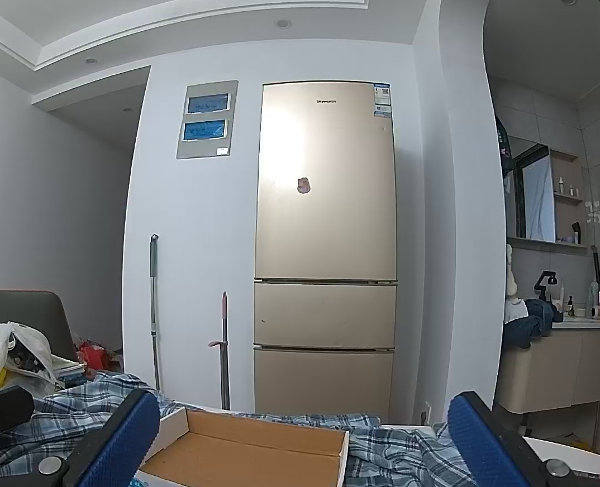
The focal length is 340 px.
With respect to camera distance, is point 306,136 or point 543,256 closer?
point 306,136

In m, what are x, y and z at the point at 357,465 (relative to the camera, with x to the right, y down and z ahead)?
(0.073, 0.276, 0.362)

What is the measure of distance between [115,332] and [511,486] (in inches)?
159.19

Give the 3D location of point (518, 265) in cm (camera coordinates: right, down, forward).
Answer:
(122.0, 8.0, 164.1)

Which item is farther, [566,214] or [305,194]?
[566,214]

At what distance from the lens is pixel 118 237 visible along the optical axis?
11.673 feet

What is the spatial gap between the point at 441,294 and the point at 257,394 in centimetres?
90.0

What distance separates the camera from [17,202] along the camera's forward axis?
2.126 meters

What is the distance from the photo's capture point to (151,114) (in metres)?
1.946

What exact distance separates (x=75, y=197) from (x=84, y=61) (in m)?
1.479

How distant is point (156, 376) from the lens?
5.742 ft

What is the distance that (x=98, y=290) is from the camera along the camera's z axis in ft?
10.378

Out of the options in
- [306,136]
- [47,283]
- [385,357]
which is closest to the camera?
[385,357]

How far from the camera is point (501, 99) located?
5.797ft

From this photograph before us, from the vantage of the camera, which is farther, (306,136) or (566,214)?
(566,214)

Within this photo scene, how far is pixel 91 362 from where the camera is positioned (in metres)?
2.516

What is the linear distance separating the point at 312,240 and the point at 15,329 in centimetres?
99.0

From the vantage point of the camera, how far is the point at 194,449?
0.381 metres

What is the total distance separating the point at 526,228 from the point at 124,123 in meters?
3.455

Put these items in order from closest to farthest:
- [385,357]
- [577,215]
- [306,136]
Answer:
[385,357]
[306,136]
[577,215]

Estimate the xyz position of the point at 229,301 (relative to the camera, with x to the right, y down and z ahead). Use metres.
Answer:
(-0.372, 0.299, 1.760)

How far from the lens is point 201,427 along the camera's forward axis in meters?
0.428

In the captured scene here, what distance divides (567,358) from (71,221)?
3884 mm
